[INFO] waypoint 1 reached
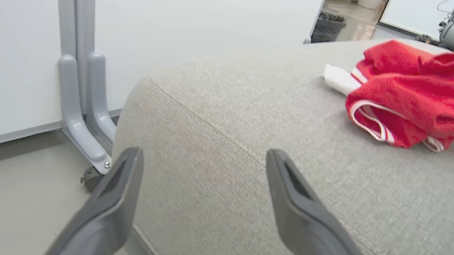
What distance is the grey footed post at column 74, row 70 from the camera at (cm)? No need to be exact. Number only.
64
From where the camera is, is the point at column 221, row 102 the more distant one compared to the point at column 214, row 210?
Yes.
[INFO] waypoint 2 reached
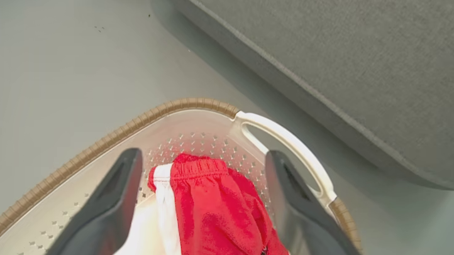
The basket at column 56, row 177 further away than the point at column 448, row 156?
No.
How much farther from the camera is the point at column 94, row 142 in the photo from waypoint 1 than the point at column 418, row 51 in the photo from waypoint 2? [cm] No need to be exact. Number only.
40
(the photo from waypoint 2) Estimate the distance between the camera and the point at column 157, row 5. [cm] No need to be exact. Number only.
58
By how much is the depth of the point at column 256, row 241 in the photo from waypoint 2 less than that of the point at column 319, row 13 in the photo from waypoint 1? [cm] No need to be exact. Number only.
102
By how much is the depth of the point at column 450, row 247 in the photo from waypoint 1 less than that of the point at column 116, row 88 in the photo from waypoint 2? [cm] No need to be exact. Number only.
24
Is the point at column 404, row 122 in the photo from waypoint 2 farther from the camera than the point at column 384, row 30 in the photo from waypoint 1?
No.
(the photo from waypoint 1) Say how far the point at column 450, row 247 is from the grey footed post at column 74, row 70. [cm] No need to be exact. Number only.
68
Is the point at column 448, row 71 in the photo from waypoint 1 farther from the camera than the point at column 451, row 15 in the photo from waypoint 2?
Yes.
